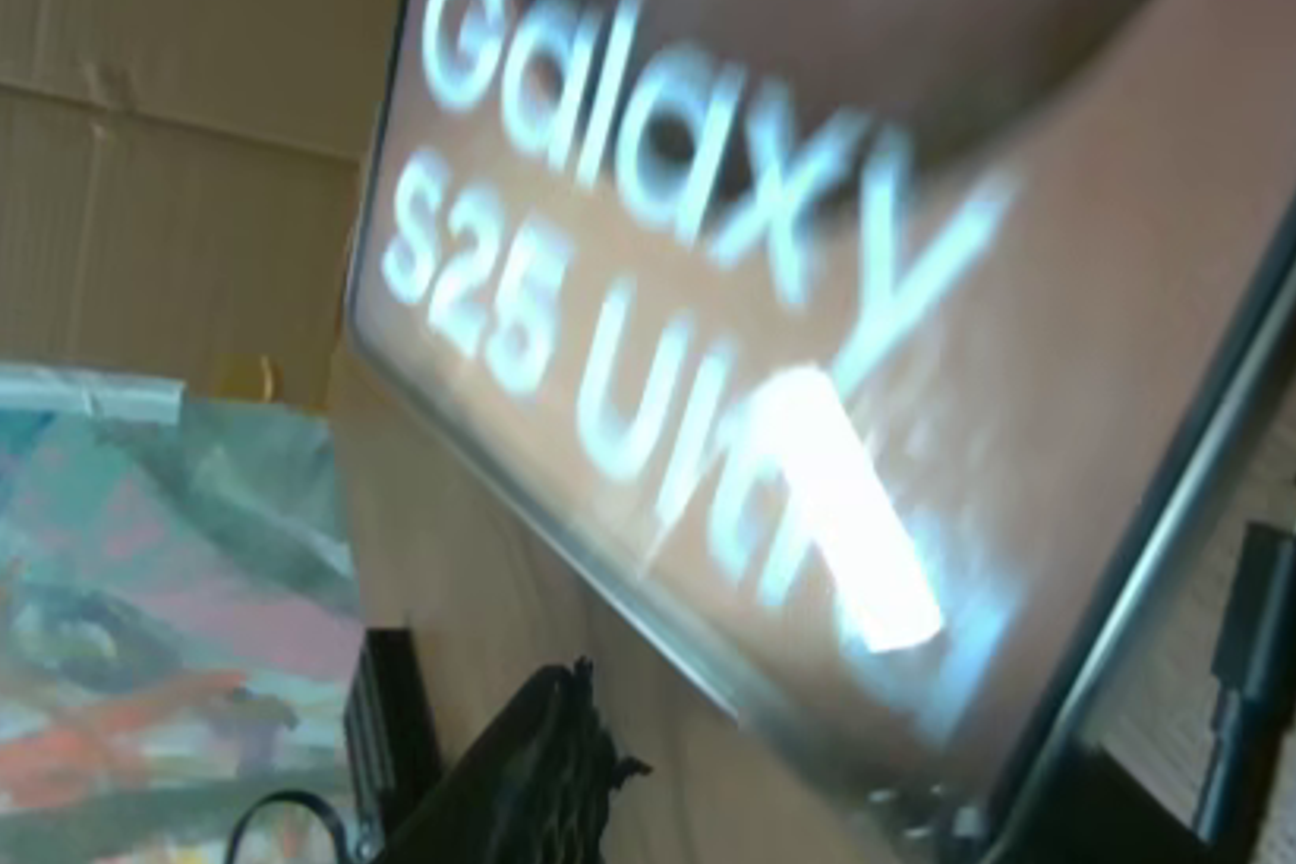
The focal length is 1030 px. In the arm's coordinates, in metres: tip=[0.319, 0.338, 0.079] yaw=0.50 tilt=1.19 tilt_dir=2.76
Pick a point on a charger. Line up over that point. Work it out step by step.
Charger: pixel (1272, 622)
Where the gripper would land: (1275, 745)
Gap right in the picture ~ 0.004 m
Gap up in the picture ~ 0.016 m
Picture right, in the arm's axes = (cos(yaw), sin(yaw)) = (cos(0.50), sin(0.50)) = (0.878, 0.479)
Picture up, in the arm's axes = (-sin(yaw), cos(yaw)) = (-0.479, 0.878)
Move = gap right * picture right + gap up * picture up = 0.004 * (0.878, 0.479) + 0.016 * (-0.479, 0.878) = (-0.004, 0.016) m
Goal = tip + move = (0.319, 0.338) + (-0.004, 0.016) = (0.315, 0.354) m
Length of the move = sqrt((-0.004)**2 + 0.016**2) = 0.016 m
Lined up already (within 0.02 m)? 0.016 < 0.02, so yes
